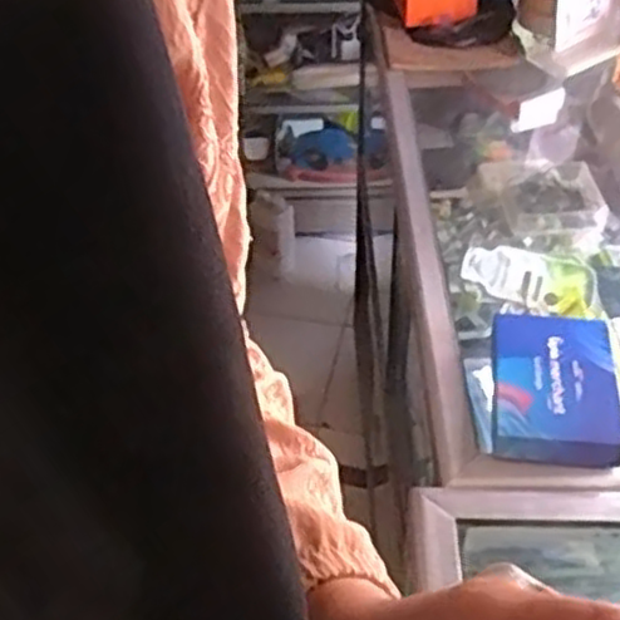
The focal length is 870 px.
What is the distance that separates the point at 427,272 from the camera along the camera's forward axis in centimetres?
77.7

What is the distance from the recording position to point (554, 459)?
0.615 meters

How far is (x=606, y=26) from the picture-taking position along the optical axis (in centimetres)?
110.1

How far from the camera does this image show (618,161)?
51.80 inches

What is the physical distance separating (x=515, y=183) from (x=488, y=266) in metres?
0.153

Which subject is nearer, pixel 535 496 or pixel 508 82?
pixel 535 496

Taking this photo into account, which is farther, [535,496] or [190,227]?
[535,496]

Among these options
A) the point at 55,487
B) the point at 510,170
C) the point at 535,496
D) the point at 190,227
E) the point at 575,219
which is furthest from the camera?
the point at 510,170

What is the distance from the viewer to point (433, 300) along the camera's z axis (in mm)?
751

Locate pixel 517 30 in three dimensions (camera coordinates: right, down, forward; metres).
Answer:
(0.282, -0.379, 1.175)

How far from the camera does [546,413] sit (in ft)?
2.068

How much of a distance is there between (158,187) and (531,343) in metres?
0.559

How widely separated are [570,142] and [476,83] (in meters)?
0.292

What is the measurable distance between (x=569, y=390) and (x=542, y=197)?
482 millimetres

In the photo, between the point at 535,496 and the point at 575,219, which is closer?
the point at 535,496

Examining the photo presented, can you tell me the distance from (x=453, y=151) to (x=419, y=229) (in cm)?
38.9

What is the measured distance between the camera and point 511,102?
1.152 m

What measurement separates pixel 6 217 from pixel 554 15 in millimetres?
1013

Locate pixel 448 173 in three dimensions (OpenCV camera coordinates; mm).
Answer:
(185, -181, 1153)

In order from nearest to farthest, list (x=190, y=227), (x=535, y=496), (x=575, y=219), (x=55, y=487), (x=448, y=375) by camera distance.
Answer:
(x=190, y=227), (x=55, y=487), (x=535, y=496), (x=448, y=375), (x=575, y=219)

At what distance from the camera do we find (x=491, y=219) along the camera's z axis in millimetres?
1068

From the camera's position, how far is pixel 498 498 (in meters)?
0.599

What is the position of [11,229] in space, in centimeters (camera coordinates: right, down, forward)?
(-5.5, -1.5, 16.2)
